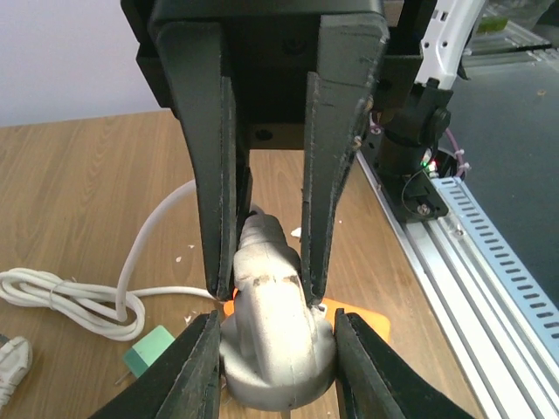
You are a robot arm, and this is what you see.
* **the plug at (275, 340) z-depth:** 8.1 cm
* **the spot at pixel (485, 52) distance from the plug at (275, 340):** 95.1 cm
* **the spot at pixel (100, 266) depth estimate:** 40.8 cm
